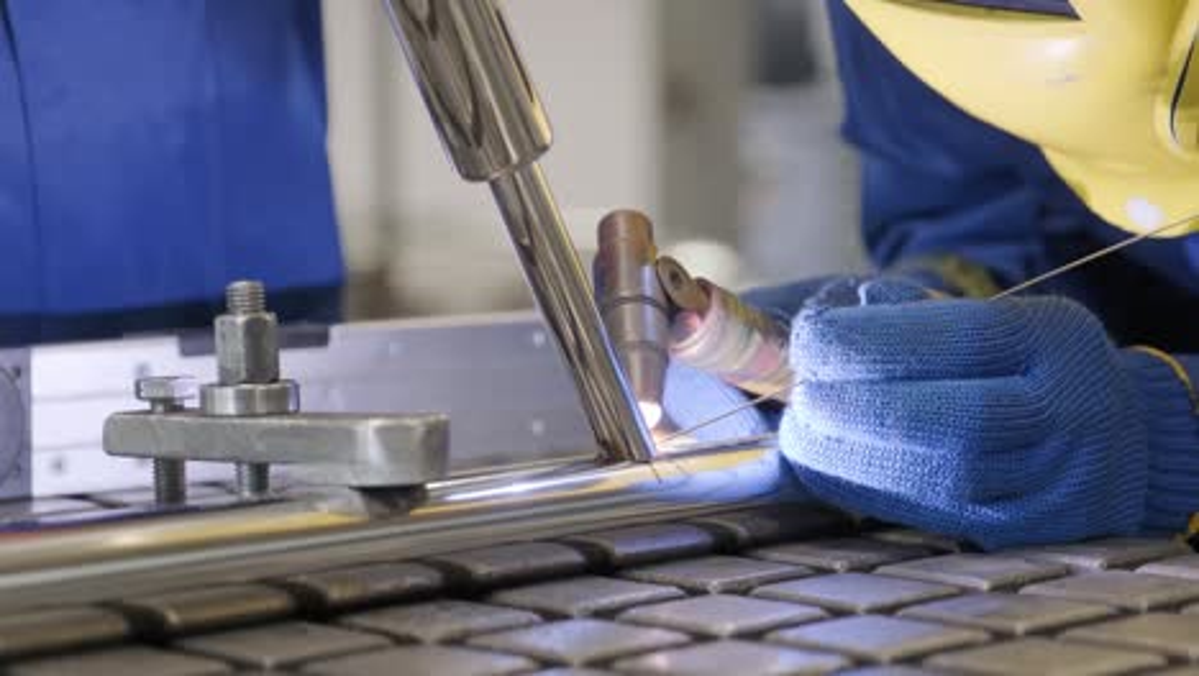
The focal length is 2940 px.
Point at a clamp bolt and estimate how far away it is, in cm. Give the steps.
Position in the image: (162, 405)
Opposite edges: (165, 377), (170, 503)
Span in pixels = sqrt((170 - 165)**2 + (503 - 377)**2) = 126 px
Real span ~ 5.7 cm
Depth = focal length * real span / span in pixels = 2940 * 5.7 / 126 = 133.0 cm
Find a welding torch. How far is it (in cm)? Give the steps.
Position in the image: (680, 318)
Opposite edges: (595, 257), (785, 400)
Span in pixels = sqrt((785 - 595)**2 + (400 - 257)**2) = 238 px
Real span ~ 11.9 cm
Depth = focal length * real span / span in pixels = 2940 * 11.9 / 238 = 147.0 cm
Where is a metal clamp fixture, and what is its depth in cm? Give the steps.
Position in the image: (267, 421)
Opposite edges: (111, 416), (447, 451)
Span in pixels = sqrt((447 - 111)**2 + (451 - 416)**2) = 338 px
Real span ~ 14.8 cm
Depth = focal length * real span / span in pixels = 2940 * 14.8 / 338 = 128.7 cm
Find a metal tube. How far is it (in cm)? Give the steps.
Position in the image: (572, 311)
Opposite edges: (513, 172), (634, 459)
Span in pixels = sqrt((634 - 513)**2 + (459 - 172)**2) = 311 px
Real span ~ 14.2 cm
Depth = focal length * real span / span in pixels = 2940 * 14.2 / 311 = 134.2 cm
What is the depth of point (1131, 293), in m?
1.749
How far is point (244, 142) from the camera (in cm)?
160.6
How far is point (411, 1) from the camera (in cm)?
126.2
